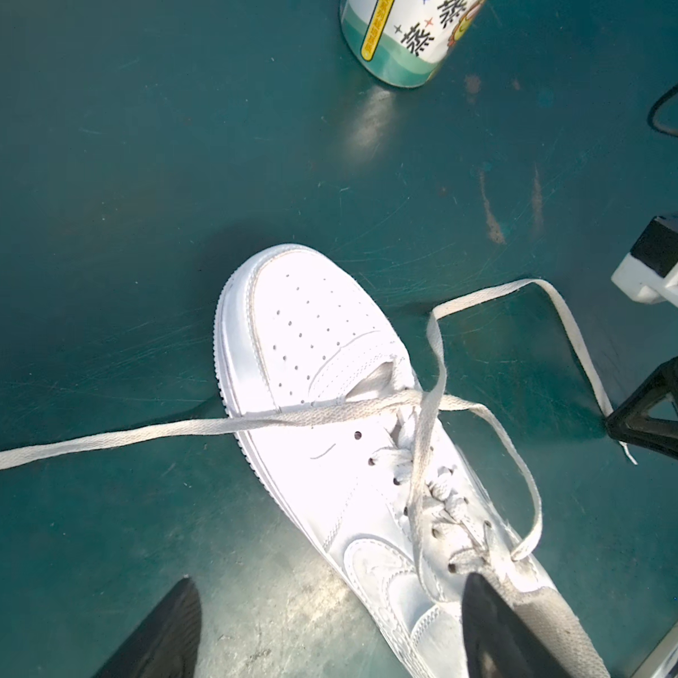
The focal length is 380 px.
Sweeping your gaze up the frame from its lower edge, which would you notice first, the tin can seen at column 402, row 36 or the white sneaker seen at column 308, row 344?
Answer:
the white sneaker
Which side of the photo, top or bottom, should a crop start from so that the white sneaker seen at column 308, row 344 disappears before the tin can seen at column 402, row 36?
Answer:
bottom
